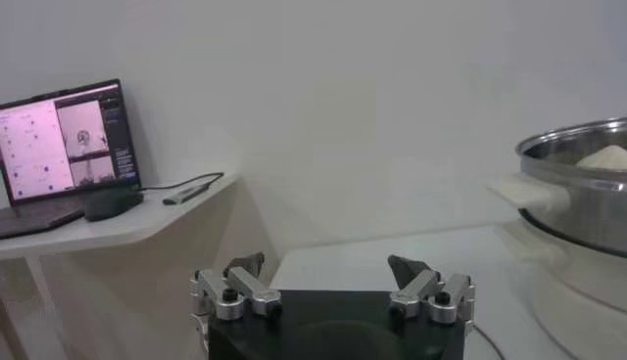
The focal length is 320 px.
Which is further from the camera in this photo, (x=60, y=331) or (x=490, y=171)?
(x=60, y=331)

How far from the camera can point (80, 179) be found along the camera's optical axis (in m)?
0.771

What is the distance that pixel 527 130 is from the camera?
0.635 meters

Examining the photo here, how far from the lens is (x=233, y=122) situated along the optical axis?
72.6cm

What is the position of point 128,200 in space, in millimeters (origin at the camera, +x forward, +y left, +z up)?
(575, 335, -34)

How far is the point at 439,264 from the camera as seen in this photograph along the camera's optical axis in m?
0.572

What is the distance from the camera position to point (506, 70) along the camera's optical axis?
619 millimetres

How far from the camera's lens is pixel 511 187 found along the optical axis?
0.338 metres

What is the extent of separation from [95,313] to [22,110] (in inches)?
22.92

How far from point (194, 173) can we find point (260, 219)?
0.192 m

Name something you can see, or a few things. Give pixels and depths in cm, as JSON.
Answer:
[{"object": "laptop", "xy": [64, 148], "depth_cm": 76.8}]

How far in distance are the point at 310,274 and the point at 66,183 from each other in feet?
2.100

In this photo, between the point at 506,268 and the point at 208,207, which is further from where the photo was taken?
the point at 208,207

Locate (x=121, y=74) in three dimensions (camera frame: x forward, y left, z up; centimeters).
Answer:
(74.4, 45.0, 24.8)

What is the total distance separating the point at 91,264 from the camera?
88.8 cm

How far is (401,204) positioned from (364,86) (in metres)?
0.264

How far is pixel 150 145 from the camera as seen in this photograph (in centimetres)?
77.2
